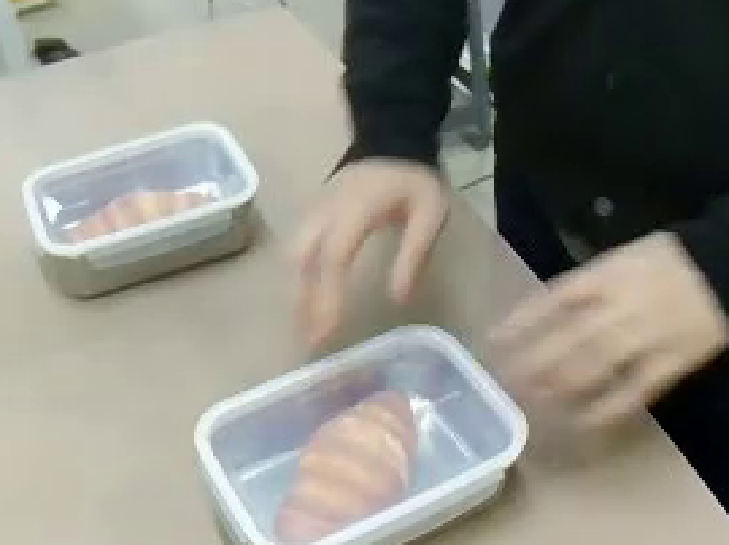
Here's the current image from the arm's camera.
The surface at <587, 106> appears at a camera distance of 28.0 in.
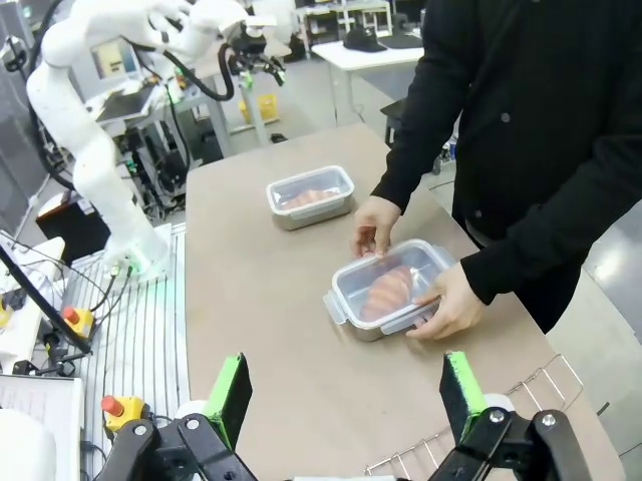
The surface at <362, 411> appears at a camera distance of 19.5 in.
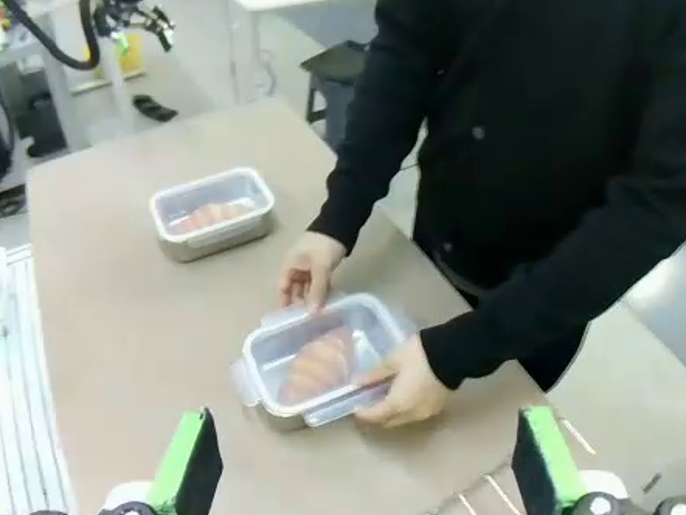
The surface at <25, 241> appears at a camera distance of 86.7 in.
